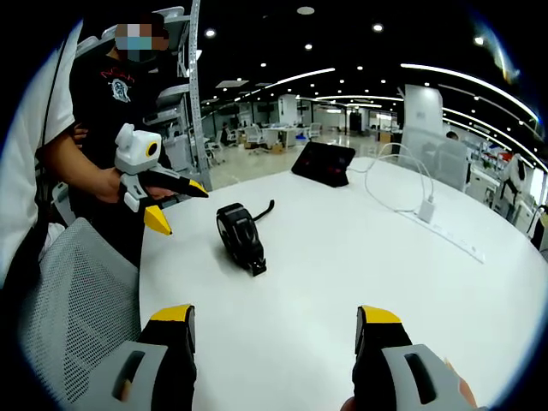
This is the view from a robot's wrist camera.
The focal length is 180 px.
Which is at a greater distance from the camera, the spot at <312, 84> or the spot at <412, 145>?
spot at <312, 84>

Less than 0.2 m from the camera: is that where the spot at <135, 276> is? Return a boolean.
False

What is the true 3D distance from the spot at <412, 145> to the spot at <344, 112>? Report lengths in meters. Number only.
4.77

